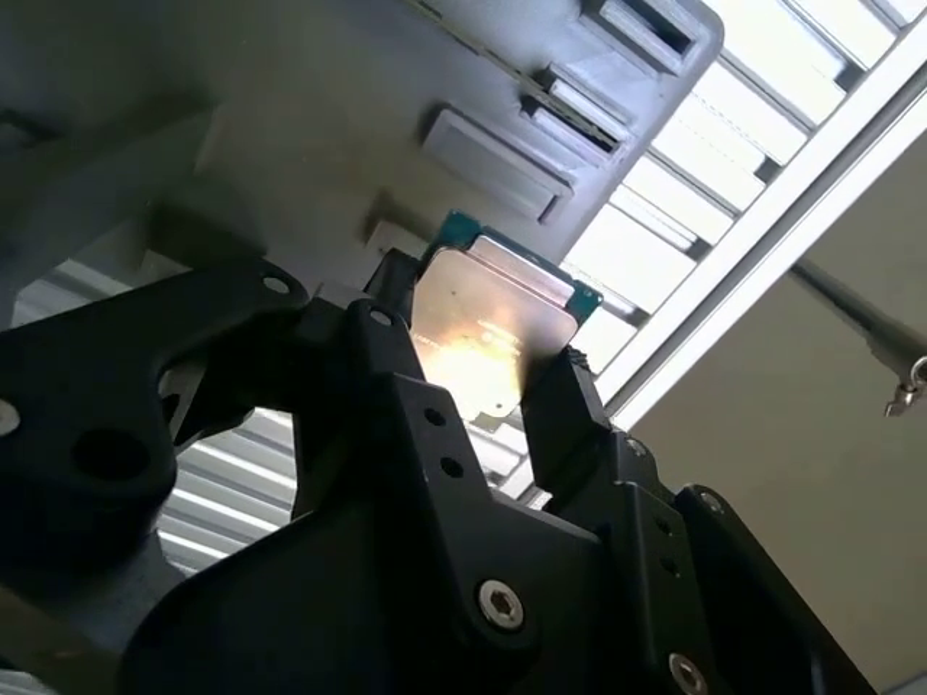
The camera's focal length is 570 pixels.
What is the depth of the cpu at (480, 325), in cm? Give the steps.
Real span ≈ 3.7 cm
Endpoints: (412, 284), (535, 358)
Span in the image = √((535 − 412)² + (358 − 284)²) = 144 px
Distance from the camera = focal length × real span / span in the image = 570 × 3.7 / 144 = 14.6 cm
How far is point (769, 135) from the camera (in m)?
0.223
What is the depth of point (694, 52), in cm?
17.9
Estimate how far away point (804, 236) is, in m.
0.243
